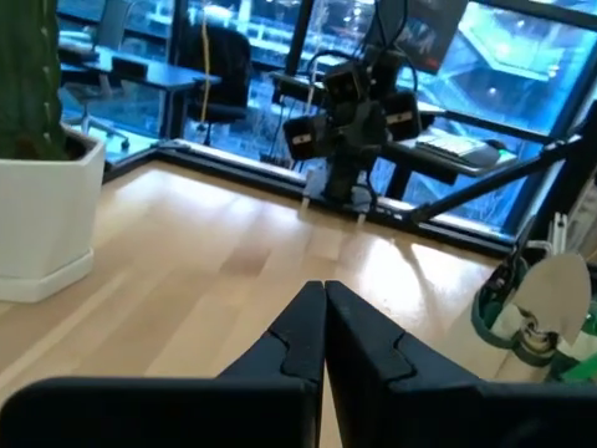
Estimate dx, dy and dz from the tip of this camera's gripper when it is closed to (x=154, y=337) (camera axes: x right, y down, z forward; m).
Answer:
(-0.139, 0.085, 0.257)

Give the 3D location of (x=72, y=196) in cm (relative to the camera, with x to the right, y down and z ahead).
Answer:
(-20.0, -2.5, 34.7)

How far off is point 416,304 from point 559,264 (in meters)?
0.274

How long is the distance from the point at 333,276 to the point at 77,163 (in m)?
0.343

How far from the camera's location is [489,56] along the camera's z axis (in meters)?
3.333

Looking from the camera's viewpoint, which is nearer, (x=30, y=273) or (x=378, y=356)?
(x=378, y=356)

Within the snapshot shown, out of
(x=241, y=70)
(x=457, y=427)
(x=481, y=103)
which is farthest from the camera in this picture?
(x=481, y=103)

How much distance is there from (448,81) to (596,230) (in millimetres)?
1671

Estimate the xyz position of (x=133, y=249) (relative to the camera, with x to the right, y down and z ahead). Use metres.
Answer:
(-0.204, 0.031, 0.488)

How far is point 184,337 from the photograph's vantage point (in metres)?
0.376

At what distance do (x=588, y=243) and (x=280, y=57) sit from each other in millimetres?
2869

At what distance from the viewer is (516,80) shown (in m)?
3.341

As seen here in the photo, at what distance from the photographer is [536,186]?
128.86 inches

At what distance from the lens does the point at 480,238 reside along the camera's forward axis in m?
0.779

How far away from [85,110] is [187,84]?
1.729 meters

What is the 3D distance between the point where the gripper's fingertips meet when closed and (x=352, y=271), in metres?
0.473

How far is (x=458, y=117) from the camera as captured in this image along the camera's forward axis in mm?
3527

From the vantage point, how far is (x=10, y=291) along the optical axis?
35.3cm

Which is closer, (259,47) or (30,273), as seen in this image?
(30,273)

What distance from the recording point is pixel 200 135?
9.746 ft

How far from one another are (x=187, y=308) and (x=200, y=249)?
125 millimetres

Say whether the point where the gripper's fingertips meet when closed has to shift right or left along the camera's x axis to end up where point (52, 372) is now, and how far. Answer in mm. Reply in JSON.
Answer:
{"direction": "left", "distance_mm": 199}

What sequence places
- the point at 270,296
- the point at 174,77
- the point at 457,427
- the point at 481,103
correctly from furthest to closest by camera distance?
the point at 481,103, the point at 174,77, the point at 270,296, the point at 457,427

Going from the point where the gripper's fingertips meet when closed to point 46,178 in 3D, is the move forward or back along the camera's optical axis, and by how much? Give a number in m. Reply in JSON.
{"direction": "forward", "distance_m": 0.212}

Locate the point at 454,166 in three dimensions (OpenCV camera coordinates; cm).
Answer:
(43.6, -16.2, 114.6)

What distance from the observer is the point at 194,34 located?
312.2 centimetres

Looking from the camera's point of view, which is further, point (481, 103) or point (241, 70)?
point (481, 103)
